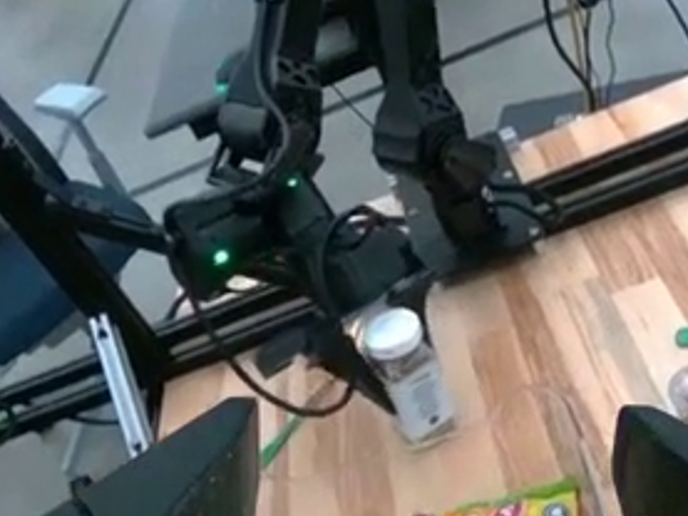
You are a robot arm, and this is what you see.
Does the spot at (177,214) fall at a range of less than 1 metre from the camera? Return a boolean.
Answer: true
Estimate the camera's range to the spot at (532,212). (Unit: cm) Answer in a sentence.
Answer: In camera coordinates, the spot at (532,212) has a depth of 77.2 centimetres.
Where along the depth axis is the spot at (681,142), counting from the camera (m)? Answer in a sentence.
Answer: The depth of the spot at (681,142) is 0.793 metres.
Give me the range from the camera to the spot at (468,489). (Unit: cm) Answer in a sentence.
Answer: Measured from the camera, the spot at (468,489) is 60.3 centimetres away.
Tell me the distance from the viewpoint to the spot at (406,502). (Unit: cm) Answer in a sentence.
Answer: Along the camera's viewing axis, the spot at (406,502) is 61.8 centimetres out.
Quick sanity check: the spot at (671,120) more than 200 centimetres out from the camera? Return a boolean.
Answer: false
